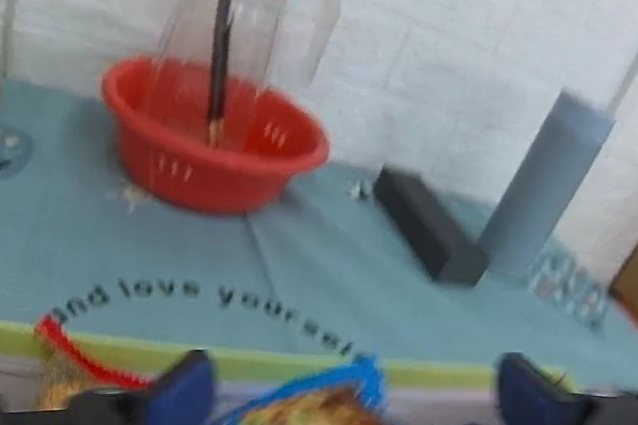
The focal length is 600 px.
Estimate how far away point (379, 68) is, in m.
0.583
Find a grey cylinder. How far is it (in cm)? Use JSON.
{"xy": [568, 144], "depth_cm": 50.4}
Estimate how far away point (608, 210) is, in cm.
80.1
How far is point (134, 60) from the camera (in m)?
0.461
